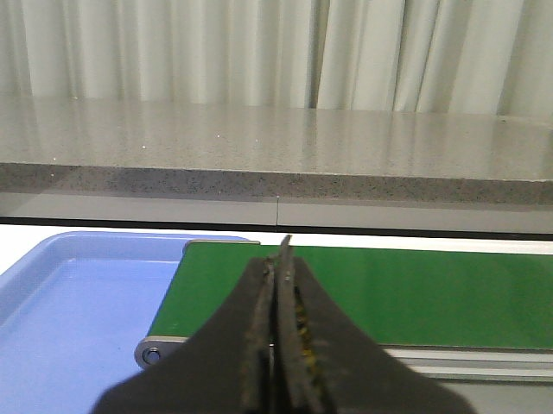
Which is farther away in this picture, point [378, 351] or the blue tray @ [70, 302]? the blue tray @ [70, 302]
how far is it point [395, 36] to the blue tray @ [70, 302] 91.2 centimetres
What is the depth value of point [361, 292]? 37.4 centimetres
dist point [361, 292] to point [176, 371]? 32.8 centimetres
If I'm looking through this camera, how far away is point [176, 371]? 6.5 centimetres
